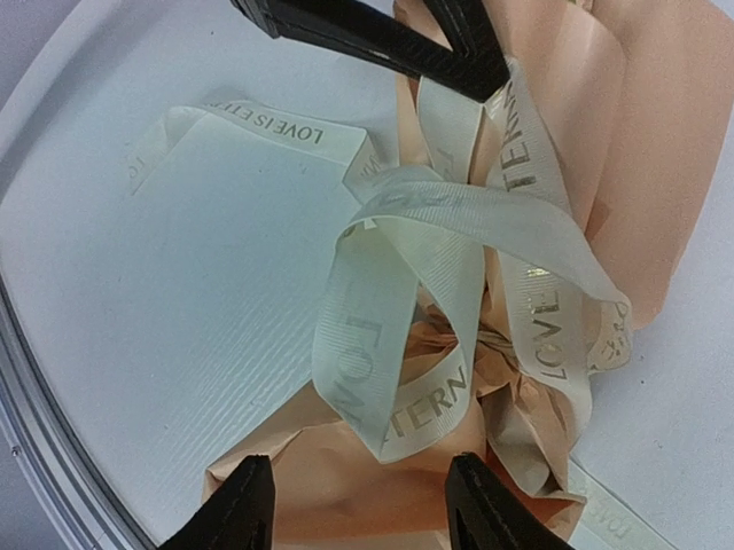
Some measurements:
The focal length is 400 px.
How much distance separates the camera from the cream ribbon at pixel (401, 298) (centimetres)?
12cm
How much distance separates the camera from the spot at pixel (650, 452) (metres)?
0.16m
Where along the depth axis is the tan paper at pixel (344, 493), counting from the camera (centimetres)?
15cm
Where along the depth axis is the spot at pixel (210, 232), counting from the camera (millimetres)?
243mm
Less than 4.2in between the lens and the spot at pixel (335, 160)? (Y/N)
N
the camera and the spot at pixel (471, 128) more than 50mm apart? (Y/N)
Y
